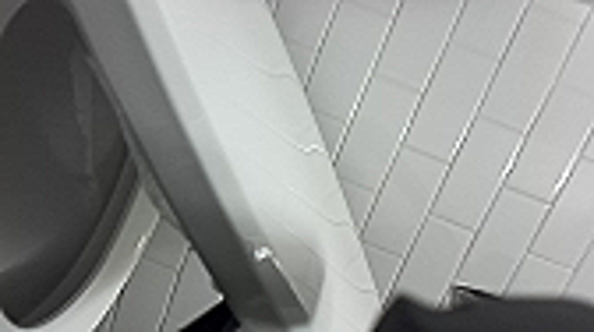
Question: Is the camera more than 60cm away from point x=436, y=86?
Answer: no

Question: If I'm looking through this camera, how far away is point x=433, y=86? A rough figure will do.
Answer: 0.48m

